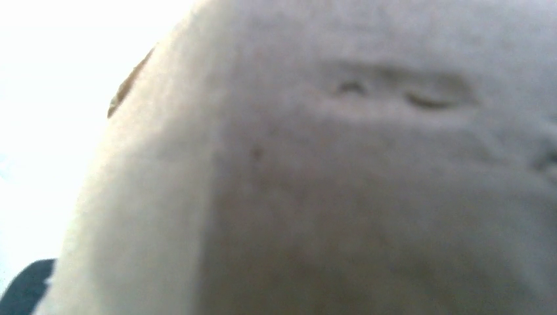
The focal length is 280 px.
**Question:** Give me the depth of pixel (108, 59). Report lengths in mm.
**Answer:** 160

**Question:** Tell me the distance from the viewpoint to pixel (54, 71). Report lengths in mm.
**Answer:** 159

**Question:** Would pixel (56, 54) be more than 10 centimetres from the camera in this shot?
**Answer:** yes

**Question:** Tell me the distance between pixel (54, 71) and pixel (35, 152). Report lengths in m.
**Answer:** 0.048

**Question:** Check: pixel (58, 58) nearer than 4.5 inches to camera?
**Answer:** no

